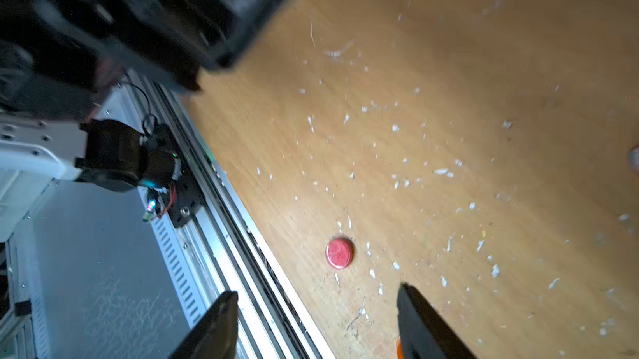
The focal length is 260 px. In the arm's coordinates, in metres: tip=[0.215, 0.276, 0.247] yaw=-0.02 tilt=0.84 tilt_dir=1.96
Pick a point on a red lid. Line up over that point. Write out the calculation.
Red lid: at (339, 251)
Spot straight below the gripper: (395, 258)
Offset right in the picture ≈ -0.066 m
Offset up in the picture ≈ 0.006 m
Picture right, in the arm's axes = (cos(yaw), sin(yaw)) = (cos(-0.02), sin(-0.02)) = (1.000, -0.020)
Picture up, in the arm's axes = (-sin(yaw), cos(yaw)) = (0.020, 1.000)
Move = offset right × picture right + offset up × picture up = -0.066 × (1.000, -0.020) + 0.006 × (0.020, 1.000) = (-0.066, 0.007) m
Target = tip + move = (0.215, 0.276) + (-0.066, 0.007) = (0.149, 0.283) m
Distance to move = √((-0.066)² + 0.007²) = 0.066 m
Lined up already (within 0.02 m)? 0.066 ≥ 0.02, so no
